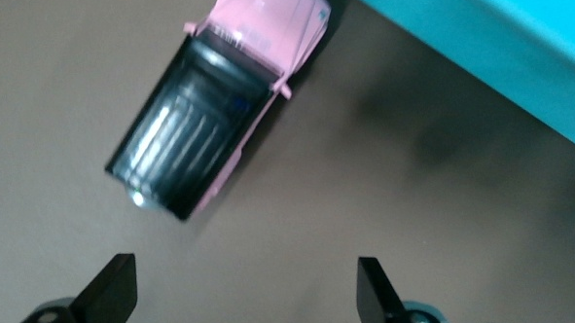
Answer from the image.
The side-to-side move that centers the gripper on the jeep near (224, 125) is 7 millimeters to the left.
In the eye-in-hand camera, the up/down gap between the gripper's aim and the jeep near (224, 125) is 64 millimeters up.
